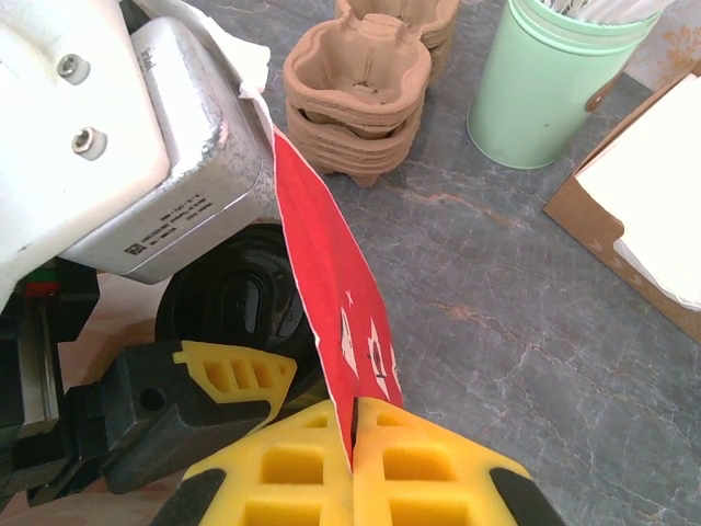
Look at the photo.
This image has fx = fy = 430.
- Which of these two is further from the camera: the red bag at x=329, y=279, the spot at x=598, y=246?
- The spot at x=598, y=246.
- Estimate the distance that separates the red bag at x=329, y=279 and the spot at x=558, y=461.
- Around 12.3 inches.
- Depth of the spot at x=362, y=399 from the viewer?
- Around 3.5 inches.
